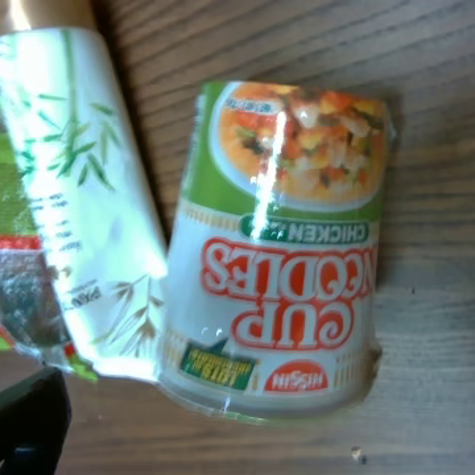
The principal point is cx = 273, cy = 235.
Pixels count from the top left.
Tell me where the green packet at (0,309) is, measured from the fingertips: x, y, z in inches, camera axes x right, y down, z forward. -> -6.5, 0.4, 6.5
